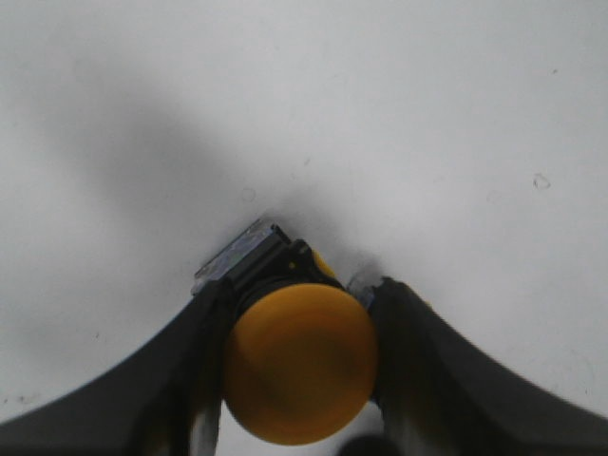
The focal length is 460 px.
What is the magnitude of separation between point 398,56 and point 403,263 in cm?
8.3

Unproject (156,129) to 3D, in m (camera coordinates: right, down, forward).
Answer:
(-0.052, -0.027, 0.164)

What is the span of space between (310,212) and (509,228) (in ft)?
0.299

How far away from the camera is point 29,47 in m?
0.150

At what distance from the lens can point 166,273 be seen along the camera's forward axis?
0.173 m

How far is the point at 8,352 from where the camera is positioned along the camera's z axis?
166 millimetres

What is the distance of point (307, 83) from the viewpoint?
0.173 m

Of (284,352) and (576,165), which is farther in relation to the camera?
(576,165)

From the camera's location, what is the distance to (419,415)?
91 mm

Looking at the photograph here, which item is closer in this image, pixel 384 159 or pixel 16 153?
pixel 16 153

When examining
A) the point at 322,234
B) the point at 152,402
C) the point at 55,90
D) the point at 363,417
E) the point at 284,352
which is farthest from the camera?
the point at 363,417

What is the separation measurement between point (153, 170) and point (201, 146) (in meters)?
0.019

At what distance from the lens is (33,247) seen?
161mm

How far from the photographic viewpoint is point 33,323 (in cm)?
16.6

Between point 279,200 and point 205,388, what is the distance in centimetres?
9.3

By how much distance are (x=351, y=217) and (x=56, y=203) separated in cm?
10.7

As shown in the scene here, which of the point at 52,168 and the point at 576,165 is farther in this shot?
the point at 576,165

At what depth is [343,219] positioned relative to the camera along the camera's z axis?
0.186 metres

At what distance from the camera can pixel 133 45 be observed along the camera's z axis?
0.157m

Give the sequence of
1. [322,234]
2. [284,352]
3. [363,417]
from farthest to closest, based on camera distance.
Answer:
[363,417] → [322,234] → [284,352]

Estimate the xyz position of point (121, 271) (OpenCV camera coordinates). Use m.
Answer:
(-0.066, 0.023, 0.169)

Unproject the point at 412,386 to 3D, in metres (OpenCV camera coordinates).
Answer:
(0.022, 0.037, 0.096)
